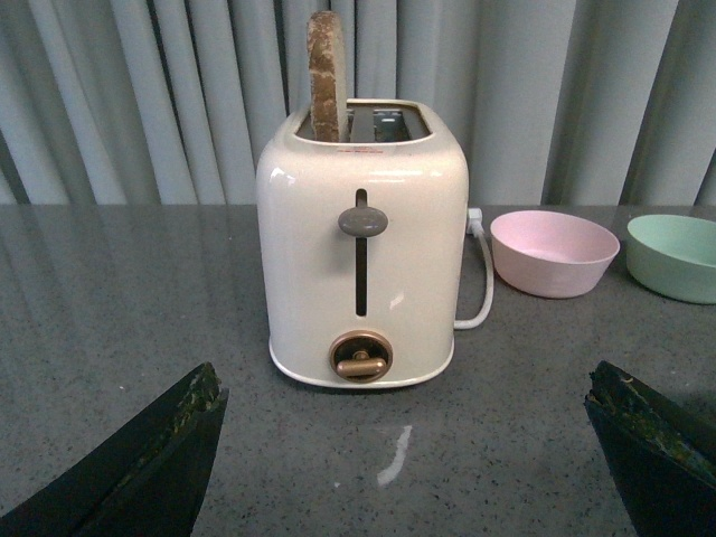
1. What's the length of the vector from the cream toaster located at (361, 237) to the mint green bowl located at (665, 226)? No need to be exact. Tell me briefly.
Roughly 398 mm.
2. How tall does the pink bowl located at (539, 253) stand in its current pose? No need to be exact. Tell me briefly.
Its top is 45 mm up.
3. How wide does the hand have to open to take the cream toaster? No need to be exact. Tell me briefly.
117 mm
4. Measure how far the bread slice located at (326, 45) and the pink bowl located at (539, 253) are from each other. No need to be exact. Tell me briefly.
My estimate is 316 mm.
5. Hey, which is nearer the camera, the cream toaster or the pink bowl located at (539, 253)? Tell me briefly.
The cream toaster is the nearer one.
